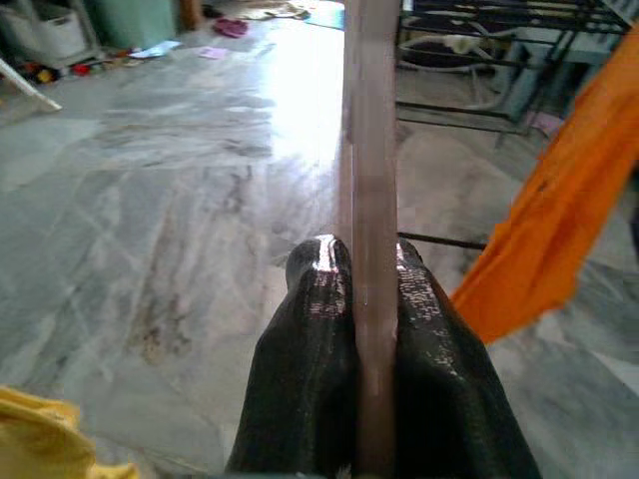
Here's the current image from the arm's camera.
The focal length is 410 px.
Prompt: How far off is the spot at (388, 259) from whoever took this picture (cm)? No need to be exact.
Response: Roughly 7 cm.

Prompt: Give the 3D distance separating the spot at (388, 259) and the spot at (239, 289). Use cm. No need to be exact.
Response: Roughly 97 cm.

Prompt: How far back is the spot at (239, 289) relative to the spot at (211, 385), as seen by the camera (cm)? No need to be exact.
Response: Roughly 17 cm.

Prompt: Estimate, in the real 3D scene, the distance from the spot at (610, 438) to the spot at (380, 357). Use cm. No need to be exact.
Response: Roughly 101 cm.

Prompt: Does the gap between the lens and the spot at (380, 357) exceed 4 cm? Write 1 for yes and 0 for no.
Response: 1

